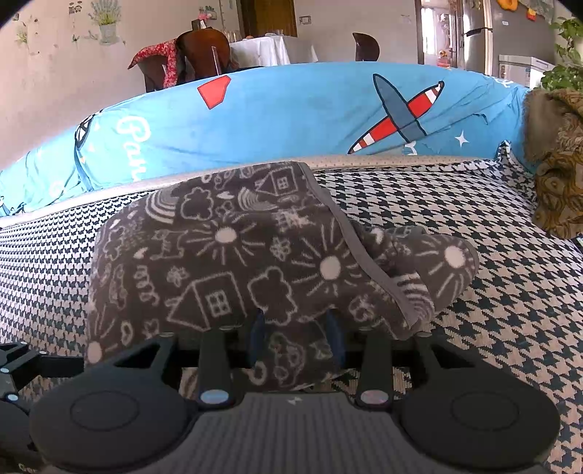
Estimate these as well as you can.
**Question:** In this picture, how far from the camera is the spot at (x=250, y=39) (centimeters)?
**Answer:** 139.1

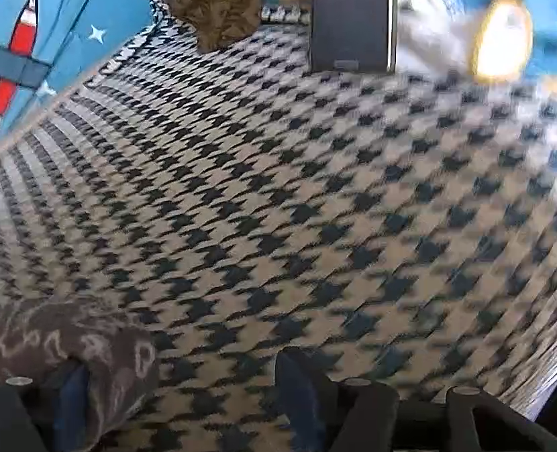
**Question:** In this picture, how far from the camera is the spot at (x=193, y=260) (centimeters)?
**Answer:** 27.0

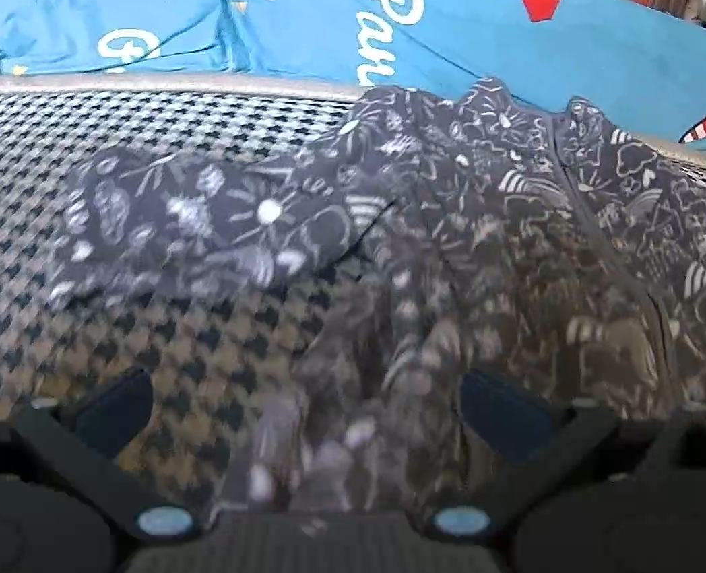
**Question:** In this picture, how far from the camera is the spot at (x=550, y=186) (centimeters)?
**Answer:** 37.4

